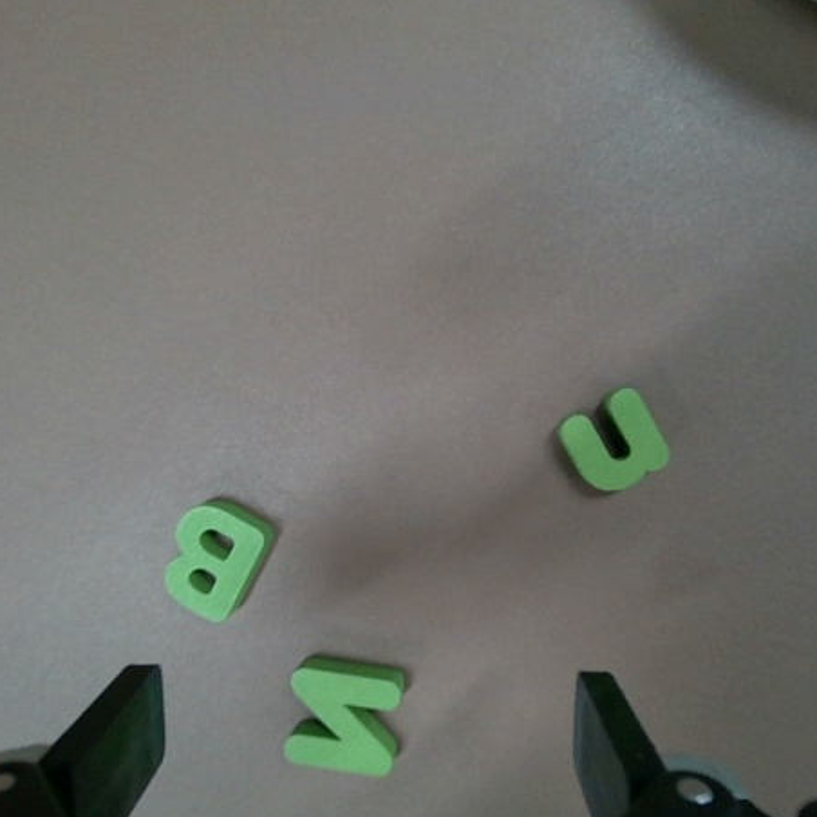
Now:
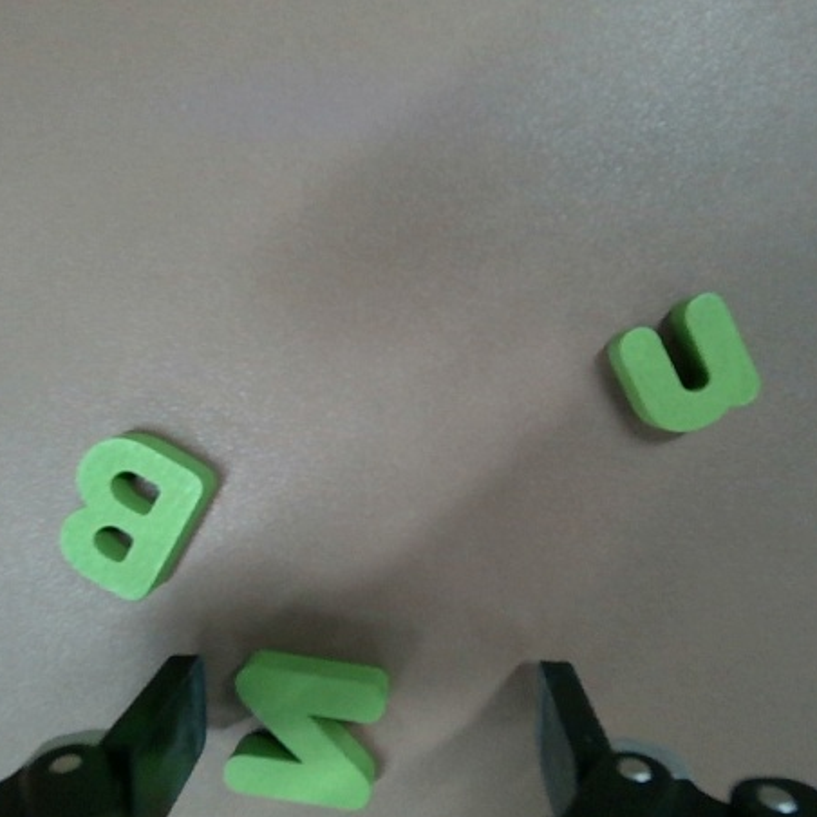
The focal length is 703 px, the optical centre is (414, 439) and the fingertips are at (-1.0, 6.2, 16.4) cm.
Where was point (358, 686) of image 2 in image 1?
[380, 683]
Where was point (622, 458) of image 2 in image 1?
[573, 509]
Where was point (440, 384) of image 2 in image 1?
[433, 458]
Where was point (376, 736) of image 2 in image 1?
[396, 721]
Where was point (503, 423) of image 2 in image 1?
[482, 485]
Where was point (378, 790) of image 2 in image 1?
[399, 763]
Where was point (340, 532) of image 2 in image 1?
[366, 568]
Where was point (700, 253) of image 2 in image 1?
[622, 357]
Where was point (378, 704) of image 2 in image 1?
[395, 696]
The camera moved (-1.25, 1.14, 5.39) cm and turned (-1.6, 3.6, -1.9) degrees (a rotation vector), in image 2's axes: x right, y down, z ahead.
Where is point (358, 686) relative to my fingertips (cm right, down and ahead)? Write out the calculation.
In image 1: (380, 683)
Lens distortion: small
Without the rotation = (380, 683) rotated by (1.6, -3.6, 1.9) degrees = (328, 660)
Shift in x = 328 − 358 = -30 px
Pixels from centre = 328 − 414 = -86 px
Depth = (focal length × move right − pixels from centre × move ahead) ÷ shift = (703 × (-1.25) − (-86) × 5.39) ÷ (-30) = (-878.75 − (-463.54)) ÷ (-30) = -415.21 ÷ (-30) = 13.8 cm
Right of the camera = (x − centre x) × depth ÷ focal length = (358 − 414) × 13.8 ÷ 703 = -1.1 cm
Down from the camera = (y − centre y) × depth ÷ focal length = (686 − 439) × 13.8 ÷ 703 = 4.8 cm
From the fingertips = (right, down, depth) − fingertips = (-1.1, 4.8, 13.8) − (-1.0, 6.2, 16.4) = (-0.1, -1.4, -2.6) cm
Would closing now pinch that exact spot? maybe
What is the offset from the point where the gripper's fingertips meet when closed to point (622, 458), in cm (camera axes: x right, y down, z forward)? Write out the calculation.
In image 1: (573, 509)
Lens distortion: small
Without the rotation = (573, 509) rotated by (1.6, -3.6, 1.9) degrees = (525, 493)
Shift in x = 525 − 622 = -97 px
Pixels from centre = 525 − 414 = 111 px
Depth = (focal length × move right − pixels from centre × move ahead) ÷ shift = (703 × (-1.25) − 111 × 5.39) ÷ (-97) = (-878.75 − 598.29) ÷ (-97) = -1477.04 ÷ (-97) = 15.2 cm
Right of the camera = (x − centre x) × depth ÷ focal length = (622 − 414) × 15.2 ÷ 703 = 4.5 cm
Down from the camera = (y − centre y) × depth ÷ focal length = (458 − 439) × 15.2 ÷ 703 = 0.4 cm
From the fingertips = (right, down, depth) − fingertips = (4.5, 0.4, 15.2) − (-1.0, 6.2, 16.4) = (5.5, -5.8, -1.2) cm
Would closing now pinch that exact spot? no
